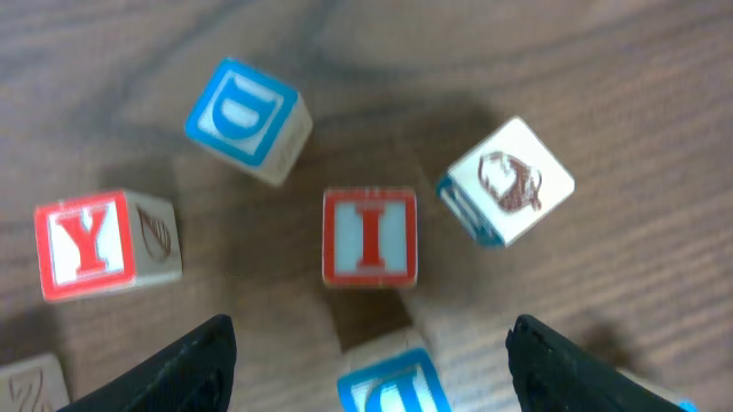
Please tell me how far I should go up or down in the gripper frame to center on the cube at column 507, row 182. 27 mm up
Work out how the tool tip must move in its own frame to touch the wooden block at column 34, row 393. 115 mm left, then 42 mm down, then 15 mm forward
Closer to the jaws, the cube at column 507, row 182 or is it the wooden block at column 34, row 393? The cube
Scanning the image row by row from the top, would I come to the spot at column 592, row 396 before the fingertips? No
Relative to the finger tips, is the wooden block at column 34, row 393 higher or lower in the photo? Lower
